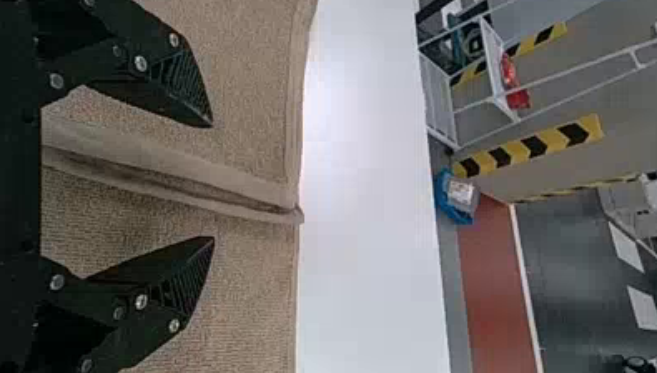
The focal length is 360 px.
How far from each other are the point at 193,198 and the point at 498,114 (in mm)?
2168

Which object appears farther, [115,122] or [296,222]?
[296,222]

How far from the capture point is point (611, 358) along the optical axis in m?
3.59

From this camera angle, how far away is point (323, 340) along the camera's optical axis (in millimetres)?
279

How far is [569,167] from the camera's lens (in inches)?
80.33

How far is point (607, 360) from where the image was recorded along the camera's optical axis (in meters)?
3.52

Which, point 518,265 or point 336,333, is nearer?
point 336,333

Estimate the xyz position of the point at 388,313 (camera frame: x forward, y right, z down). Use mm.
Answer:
(335, 56, 118)

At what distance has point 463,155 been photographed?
7.128 feet

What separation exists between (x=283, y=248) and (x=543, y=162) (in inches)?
84.67

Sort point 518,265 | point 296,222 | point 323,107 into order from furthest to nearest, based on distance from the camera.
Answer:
1. point 518,265
2. point 323,107
3. point 296,222

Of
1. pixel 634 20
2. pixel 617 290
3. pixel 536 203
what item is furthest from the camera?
pixel 617 290

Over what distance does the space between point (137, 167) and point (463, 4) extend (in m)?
3.66

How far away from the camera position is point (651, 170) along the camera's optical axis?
2025 millimetres

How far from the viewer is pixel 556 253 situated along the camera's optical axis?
3.29 metres

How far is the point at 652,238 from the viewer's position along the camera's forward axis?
25.471 feet

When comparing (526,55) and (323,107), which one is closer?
(323,107)

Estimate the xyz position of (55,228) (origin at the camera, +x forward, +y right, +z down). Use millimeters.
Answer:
(178, -131, 20)

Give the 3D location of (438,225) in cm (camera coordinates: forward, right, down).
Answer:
(198.4, 60.9, 21.6)

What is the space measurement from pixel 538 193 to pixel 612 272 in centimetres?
356.2

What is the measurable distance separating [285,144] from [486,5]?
266.1 centimetres

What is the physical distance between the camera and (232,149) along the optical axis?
245 millimetres

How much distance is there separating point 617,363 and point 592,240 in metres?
1.44
